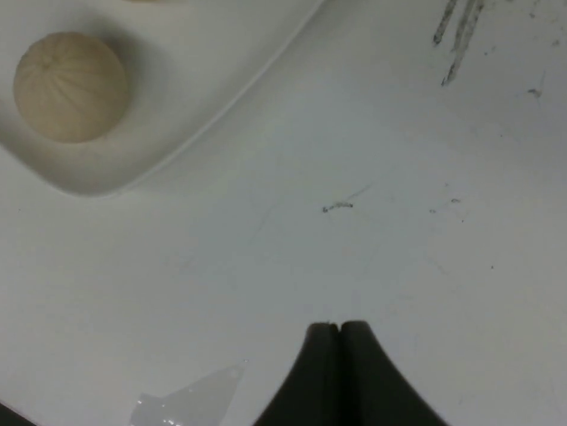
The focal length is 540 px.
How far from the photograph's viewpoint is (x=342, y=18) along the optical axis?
0.892 ft

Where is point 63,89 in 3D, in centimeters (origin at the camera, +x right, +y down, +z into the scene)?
(-9.6, -5.4, 24.1)

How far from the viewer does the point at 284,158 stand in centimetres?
27.3

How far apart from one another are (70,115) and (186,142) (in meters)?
0.053

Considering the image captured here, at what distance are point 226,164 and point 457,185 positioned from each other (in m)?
0.117

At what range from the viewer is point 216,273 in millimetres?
274

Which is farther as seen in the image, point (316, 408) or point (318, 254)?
point (318, 254)

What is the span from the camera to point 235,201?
27.4cm

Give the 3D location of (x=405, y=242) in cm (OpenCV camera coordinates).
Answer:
(6.1, 1.5, 27.0)

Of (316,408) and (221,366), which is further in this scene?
(221,366)

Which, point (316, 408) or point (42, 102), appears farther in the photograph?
point (42, 102)

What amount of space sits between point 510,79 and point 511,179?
49mm

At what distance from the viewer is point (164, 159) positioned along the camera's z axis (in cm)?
26.7

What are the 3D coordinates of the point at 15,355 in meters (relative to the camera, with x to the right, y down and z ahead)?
(-0.135, 0.072, 0.279)

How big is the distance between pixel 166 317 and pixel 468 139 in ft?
0.576

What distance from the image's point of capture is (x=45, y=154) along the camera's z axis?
27.5 centimetres

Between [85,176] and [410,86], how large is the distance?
0.169 metres

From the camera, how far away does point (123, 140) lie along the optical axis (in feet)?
0.901

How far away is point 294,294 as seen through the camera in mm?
272

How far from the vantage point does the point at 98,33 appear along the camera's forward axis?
27.6 cm

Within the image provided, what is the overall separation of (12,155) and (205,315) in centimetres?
12.3
